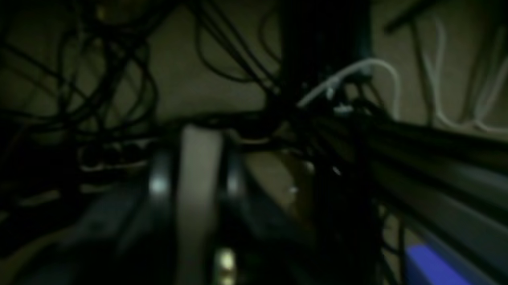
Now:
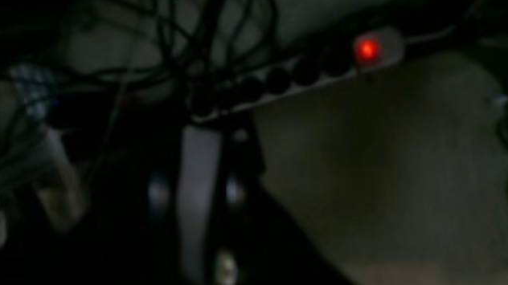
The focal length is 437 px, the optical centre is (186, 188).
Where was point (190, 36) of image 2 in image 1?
[86, 99]
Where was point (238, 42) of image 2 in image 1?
[124, 113]
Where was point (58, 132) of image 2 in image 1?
out of view
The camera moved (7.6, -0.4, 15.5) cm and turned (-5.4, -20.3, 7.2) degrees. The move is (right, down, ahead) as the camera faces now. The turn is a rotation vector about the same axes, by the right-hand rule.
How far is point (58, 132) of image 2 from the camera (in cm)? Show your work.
Match in image 1: out of view, so can't triangulate
Depth by eye ~ 87.9 cm
